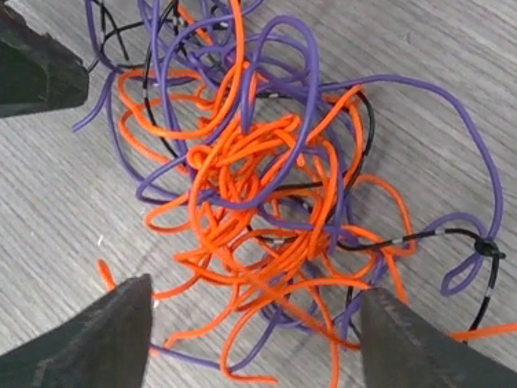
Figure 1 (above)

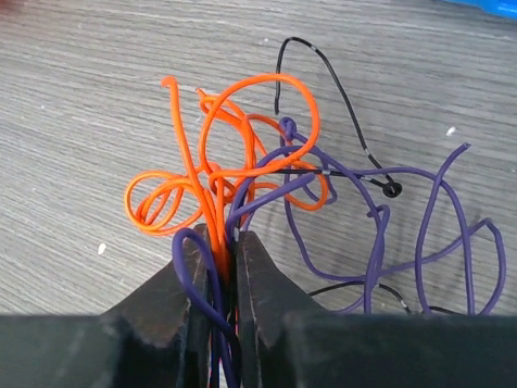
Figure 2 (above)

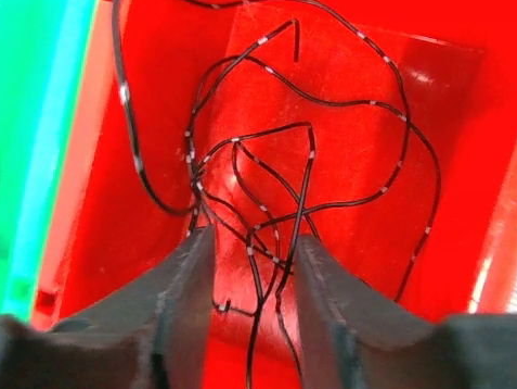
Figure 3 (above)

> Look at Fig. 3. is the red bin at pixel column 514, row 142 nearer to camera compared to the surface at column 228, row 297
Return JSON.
{"answer": true}
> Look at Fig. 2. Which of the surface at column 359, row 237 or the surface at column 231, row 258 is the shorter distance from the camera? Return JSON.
{"answer": "surface at column 231, row 258"}
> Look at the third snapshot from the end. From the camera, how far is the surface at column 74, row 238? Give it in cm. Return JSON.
{"answer_cm": 23.7}
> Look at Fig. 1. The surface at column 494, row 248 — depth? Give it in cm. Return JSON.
{"answer_cm": 18.3}
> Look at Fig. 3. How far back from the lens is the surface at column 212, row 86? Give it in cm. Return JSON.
{"answer_cm": 19.1}
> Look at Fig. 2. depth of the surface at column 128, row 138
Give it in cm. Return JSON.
{"answer_cm": 24.3}
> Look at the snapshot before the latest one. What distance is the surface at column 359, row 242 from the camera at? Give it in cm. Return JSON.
{"answer_cm": 19.4}
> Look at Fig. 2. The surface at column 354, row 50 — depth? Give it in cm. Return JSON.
{"answer_cm": 20.5}
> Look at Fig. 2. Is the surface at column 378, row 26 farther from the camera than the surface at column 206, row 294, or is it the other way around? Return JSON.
{"answer": "surface at column 378, row 26"}
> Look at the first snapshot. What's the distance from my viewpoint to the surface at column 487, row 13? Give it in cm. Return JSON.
{"answer_cm": 19.4}
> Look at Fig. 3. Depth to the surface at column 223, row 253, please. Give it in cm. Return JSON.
{"answer_cm": 20.0}
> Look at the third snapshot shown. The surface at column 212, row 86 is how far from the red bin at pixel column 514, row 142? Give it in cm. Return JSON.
{"answer_cm": 12.0}
